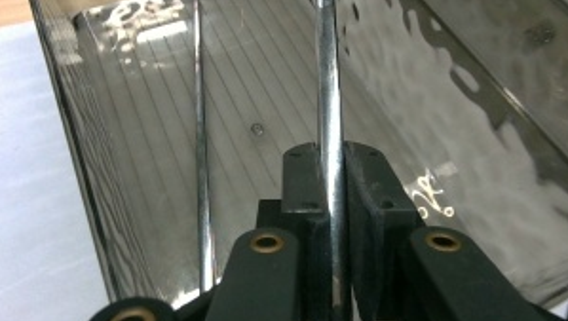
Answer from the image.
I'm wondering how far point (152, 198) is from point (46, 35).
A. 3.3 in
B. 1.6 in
A.
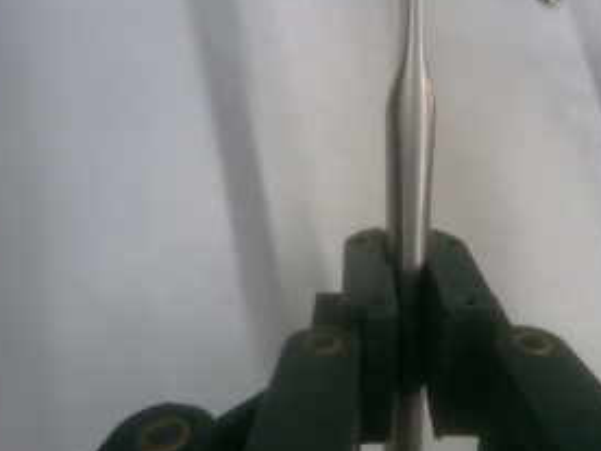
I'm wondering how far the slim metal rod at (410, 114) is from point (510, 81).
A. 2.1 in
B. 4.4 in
B.
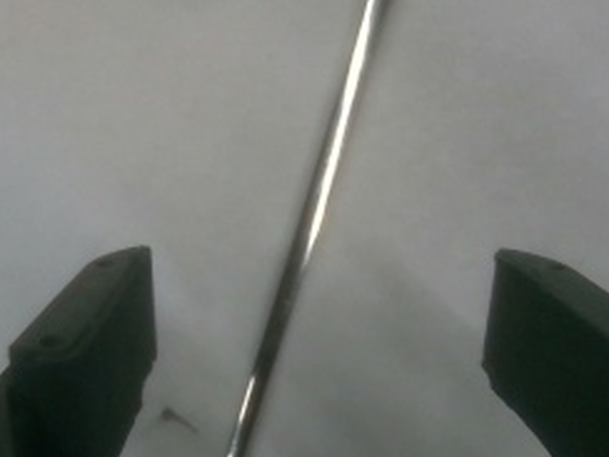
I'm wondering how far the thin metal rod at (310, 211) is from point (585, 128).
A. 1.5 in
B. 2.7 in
B.
